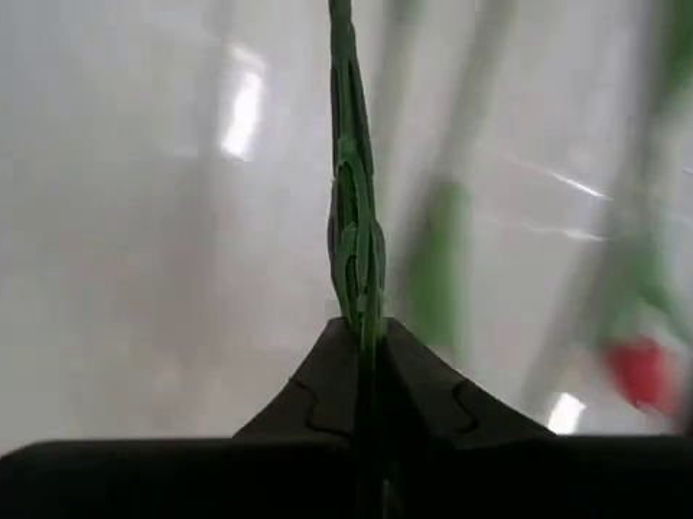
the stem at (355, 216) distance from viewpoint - 113 mm
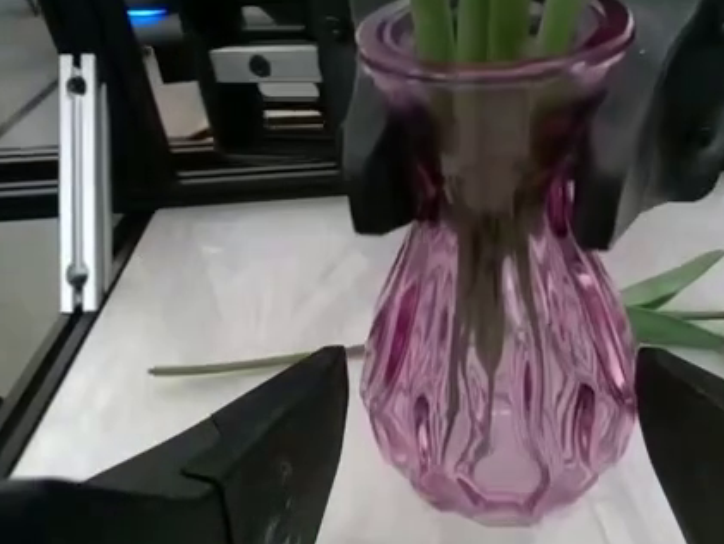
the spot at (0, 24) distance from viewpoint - 4659 mm
